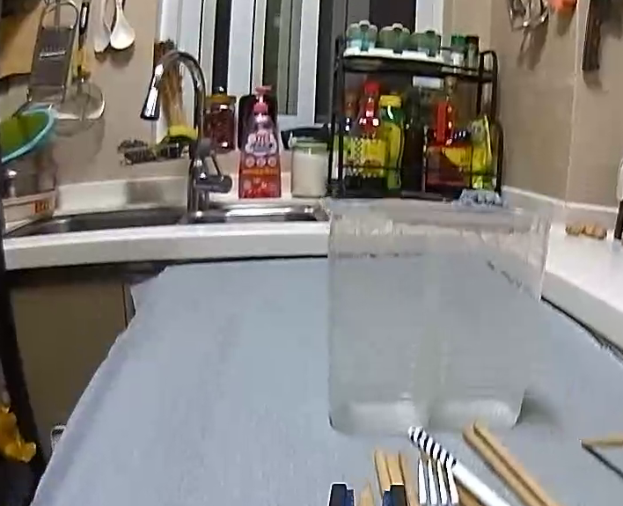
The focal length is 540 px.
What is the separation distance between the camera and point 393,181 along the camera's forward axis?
1304 millimetres

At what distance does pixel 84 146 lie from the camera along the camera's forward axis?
135.2 cm

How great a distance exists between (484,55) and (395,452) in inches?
48.64

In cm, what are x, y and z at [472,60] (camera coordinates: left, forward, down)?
(-39.7, 129.9, -51.3)

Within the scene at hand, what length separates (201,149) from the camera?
1.24 meters

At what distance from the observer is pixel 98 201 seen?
54.35 inches

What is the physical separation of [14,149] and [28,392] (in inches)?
22.55

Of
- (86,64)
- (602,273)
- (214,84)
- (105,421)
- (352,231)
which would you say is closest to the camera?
(352,231)

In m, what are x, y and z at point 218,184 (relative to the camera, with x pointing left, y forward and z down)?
(0.215, 1.245, -0.163)

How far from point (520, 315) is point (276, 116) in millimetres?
1234

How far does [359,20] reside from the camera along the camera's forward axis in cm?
144.8

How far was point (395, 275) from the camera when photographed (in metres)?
0.34

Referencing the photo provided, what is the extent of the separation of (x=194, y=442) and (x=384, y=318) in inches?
6.07

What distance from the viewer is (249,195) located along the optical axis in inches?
53.39

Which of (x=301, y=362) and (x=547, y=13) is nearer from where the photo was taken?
(x=301, y=362)

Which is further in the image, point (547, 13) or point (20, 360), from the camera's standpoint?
point (547, 13)

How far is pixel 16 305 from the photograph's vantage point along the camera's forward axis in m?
0.85

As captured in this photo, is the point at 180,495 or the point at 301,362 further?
the point at 301,362

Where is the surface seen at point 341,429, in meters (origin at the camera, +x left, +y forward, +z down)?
(-0.020, 0.363, 0.122)

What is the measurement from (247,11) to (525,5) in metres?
0.74

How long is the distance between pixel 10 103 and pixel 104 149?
330 millimetres

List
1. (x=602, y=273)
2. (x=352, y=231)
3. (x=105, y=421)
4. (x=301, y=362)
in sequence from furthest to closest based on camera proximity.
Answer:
(x=602, y=273)
(x=301, y=362)
(x=105, y=421)
(x=352, y=231)

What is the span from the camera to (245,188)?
1355 mm
